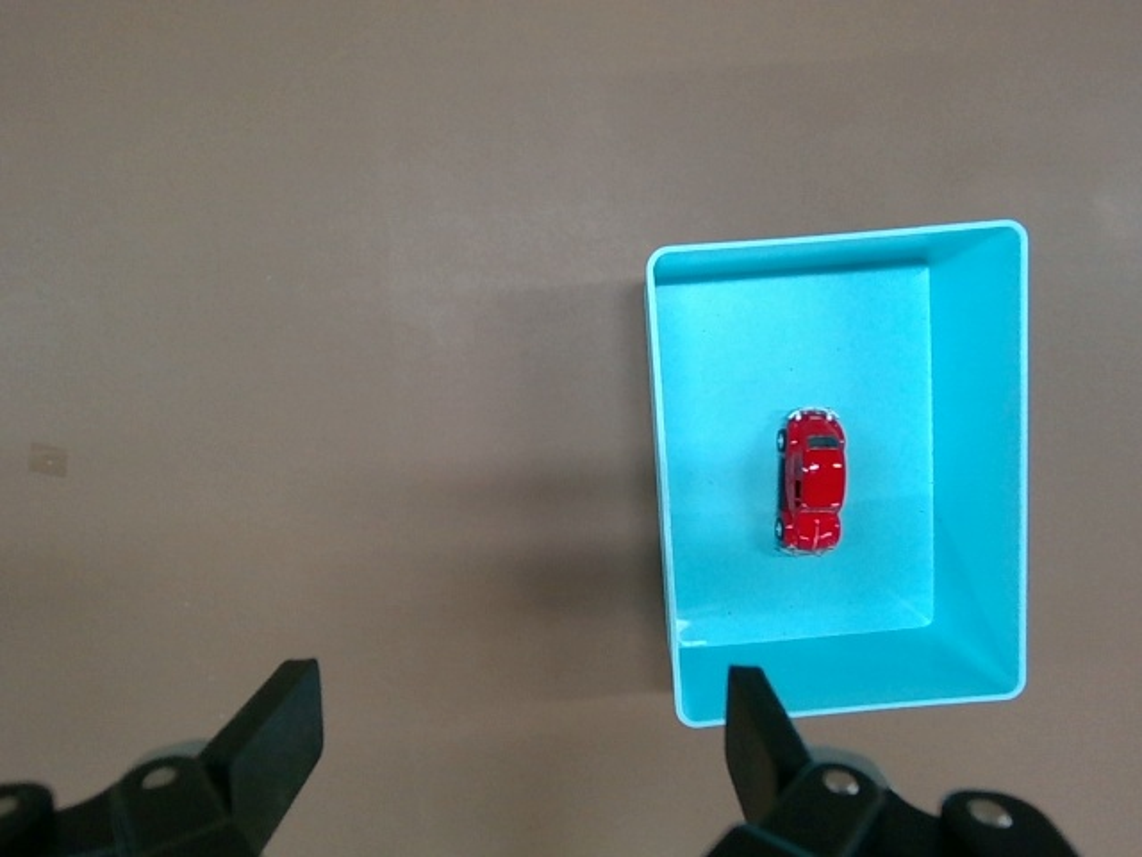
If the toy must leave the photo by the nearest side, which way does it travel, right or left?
right

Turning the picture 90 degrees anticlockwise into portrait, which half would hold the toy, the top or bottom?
top

